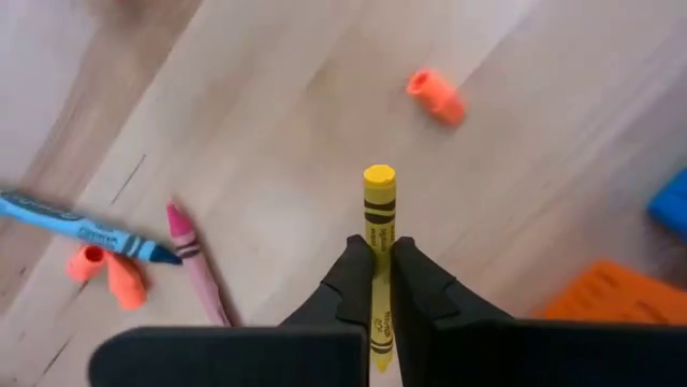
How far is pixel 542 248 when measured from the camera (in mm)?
158

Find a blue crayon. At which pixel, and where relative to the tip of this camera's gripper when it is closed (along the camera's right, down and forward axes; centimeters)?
(79, 224), offset (-11.5, -0.8, 2.6)

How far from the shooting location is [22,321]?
156mm

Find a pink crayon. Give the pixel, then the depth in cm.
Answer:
(193, 258), 14.5 cm

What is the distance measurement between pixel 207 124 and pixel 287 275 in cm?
7.2

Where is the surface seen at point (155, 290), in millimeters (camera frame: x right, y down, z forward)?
(-85, 42, 154)

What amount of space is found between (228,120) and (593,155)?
5.79 inches

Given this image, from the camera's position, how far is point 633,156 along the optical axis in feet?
0.471

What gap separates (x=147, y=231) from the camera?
0.471ft

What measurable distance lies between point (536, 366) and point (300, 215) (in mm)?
117

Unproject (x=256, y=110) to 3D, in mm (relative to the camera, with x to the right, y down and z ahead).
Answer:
(-33, -32, 129)

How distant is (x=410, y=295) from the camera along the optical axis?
0.069 metres

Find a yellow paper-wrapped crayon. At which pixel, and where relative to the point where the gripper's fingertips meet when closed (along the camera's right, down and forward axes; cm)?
[378,215], offset (-0.2, -1.4, -1.9)

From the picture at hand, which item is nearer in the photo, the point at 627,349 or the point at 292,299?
the point at 627,349

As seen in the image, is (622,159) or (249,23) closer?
(249,23)

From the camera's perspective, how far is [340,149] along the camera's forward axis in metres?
0.136

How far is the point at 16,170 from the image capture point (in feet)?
0.432

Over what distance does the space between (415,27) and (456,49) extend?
0.056ft

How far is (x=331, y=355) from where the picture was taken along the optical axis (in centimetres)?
3.5

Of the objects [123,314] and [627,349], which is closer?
[627,349]
